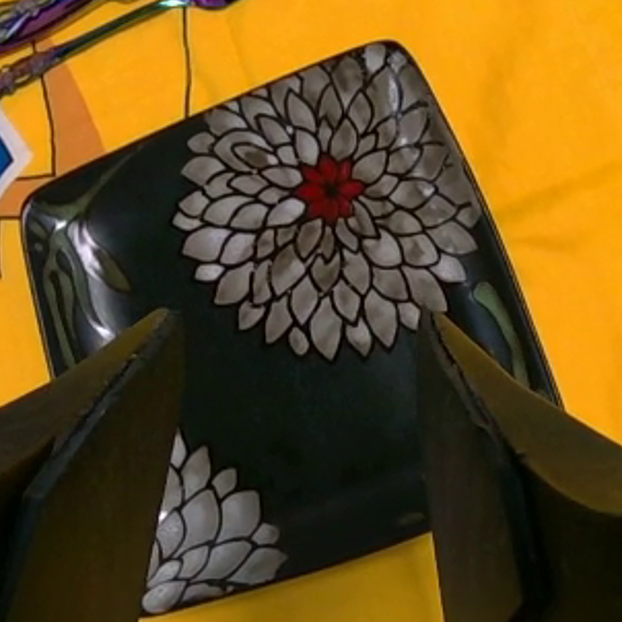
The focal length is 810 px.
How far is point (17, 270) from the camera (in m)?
0.38
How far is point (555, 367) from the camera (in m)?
0.32
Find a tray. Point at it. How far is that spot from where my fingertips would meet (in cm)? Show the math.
Where the fingertips would meet: at (298, 330), depth ≈ 14.9 cm
Tray: at (301, 217), depth ≈ 35.1 cm
Ahead = object depth - fingertip depth = 35.1 - 14.9 = 20.2 cm
Right of the fingertips ≈ -0.7 cm
Down from the fingertips ≈ -2.7 cm
Total distance = sqrt(ahead^2 + right^2 + down^2) = sqrt(20.2^2 + (-0.7)^2 + (-2.7)^2) = 20.4 cm
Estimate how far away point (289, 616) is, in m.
0.32
